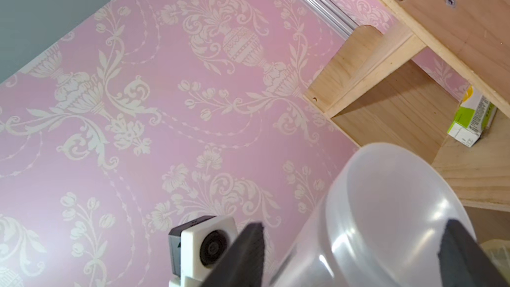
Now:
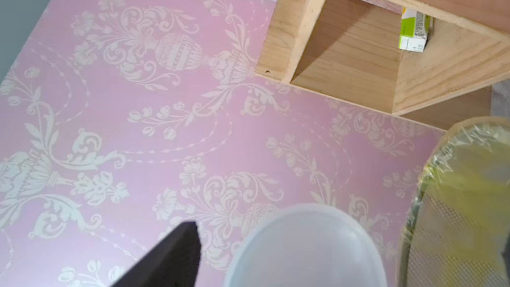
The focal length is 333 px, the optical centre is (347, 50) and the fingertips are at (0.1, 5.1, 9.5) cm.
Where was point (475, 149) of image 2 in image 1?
out of view
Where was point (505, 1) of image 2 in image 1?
out of view
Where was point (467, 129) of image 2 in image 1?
[509, 251]
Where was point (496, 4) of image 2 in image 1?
out of view
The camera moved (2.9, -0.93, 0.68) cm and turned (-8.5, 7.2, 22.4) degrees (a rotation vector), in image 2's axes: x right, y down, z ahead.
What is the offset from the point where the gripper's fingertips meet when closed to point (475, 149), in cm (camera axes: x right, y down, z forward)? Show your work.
Same point in image 1: out of view, so can't triangulate
Depth ≈ 28.9 cm
Right of the camera ≈ 11.1 cm
Down from the camera ≈ 8.0 cm
From the fingertips = (right, down, depth) − fingertips = (11.1, 8.0, 28.9) − (0.1, 5.1, 9.5) = (11.0, 2.9, 19.4) cm
If I closed now, would that point be between the fingertips? no
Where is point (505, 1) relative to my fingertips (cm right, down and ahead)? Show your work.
Same point in image 1: out of view, so can't triangulate
Depth ≈ 28.8 cm
Right of the camera ≈ 13.7 cm
Down from the camera ≈ -3.9 cm
From the fingertips = (right, down, depth) − fingertips = (13.7, -3.9, 28.8) − (0.1, 5.1, 9.5) = (13.6, -9.0, 19.3) cm
If I closed now, would that point be between the fingertips? no
